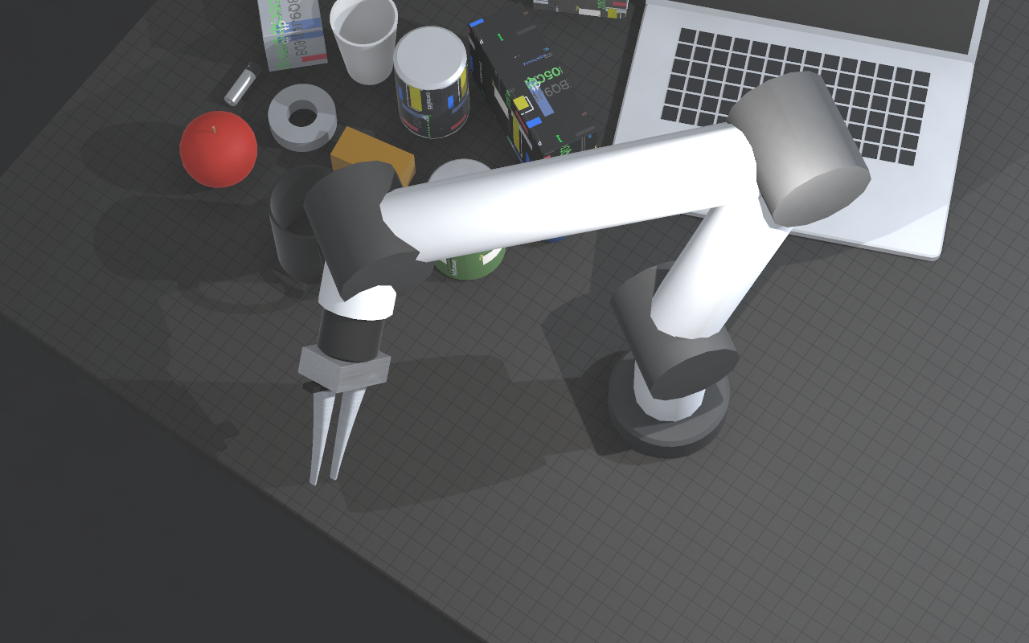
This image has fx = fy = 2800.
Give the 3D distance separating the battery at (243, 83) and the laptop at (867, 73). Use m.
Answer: 0.65
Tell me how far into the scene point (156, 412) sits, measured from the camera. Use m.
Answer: 2.77
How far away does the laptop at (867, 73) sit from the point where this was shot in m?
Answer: 2.91
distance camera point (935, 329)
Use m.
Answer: 2.80
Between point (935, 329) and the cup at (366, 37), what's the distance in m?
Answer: 0.66
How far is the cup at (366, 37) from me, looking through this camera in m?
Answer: 2.93
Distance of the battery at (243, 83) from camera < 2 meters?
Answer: No
